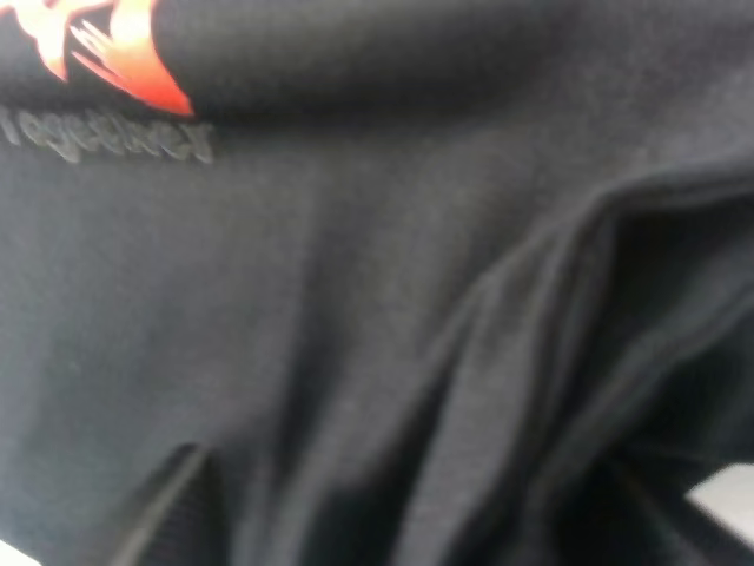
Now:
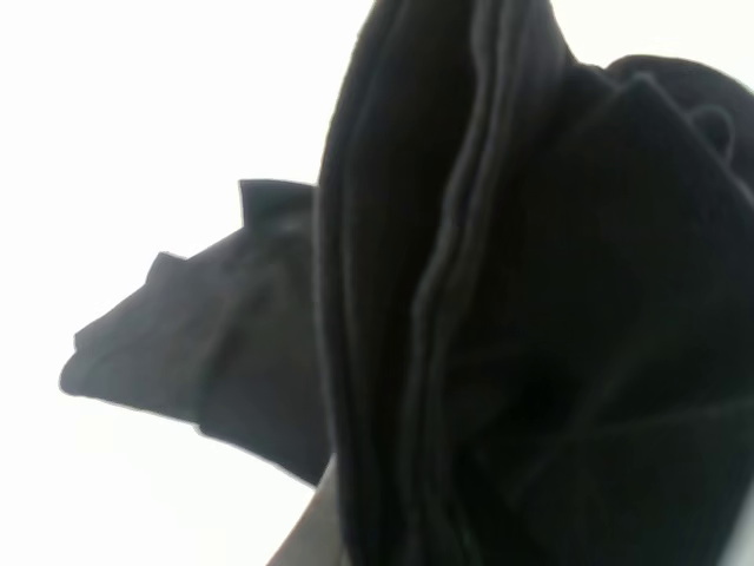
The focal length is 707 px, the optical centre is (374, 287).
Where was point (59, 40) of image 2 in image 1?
out of view
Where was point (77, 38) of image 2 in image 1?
out of view
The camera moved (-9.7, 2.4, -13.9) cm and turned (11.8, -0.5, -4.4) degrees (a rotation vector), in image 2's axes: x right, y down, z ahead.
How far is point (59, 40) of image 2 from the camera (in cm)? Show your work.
In image 1: out of view, so can't triangulate
Estimated depth: about 47.6 cm
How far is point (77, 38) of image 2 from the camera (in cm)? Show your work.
In image 1: out of view, so can't triangulate
Estimated depth: about 46.7 cm
